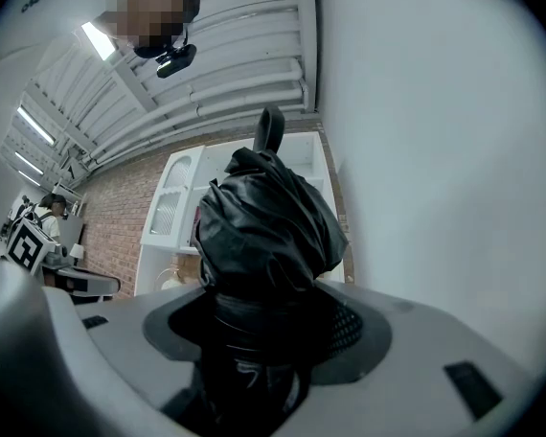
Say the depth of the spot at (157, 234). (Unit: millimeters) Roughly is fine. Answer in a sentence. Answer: The distance from the camera to the spot at (157, 234) is 660 mm.
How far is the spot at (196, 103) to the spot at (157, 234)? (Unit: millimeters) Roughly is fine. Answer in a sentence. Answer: The spot at (157, 234) lies at a distance from the spot at (196, 103) of about 1328 mm.
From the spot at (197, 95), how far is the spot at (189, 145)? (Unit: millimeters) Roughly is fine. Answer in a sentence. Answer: As the crow flies, the spot at (197, 95) to the spot at (189, 145) is 589 mm.
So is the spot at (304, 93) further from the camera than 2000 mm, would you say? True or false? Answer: False.
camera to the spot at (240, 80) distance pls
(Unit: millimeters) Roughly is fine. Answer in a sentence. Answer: The camera depth at the spot at (240, 80) is 903 mm.
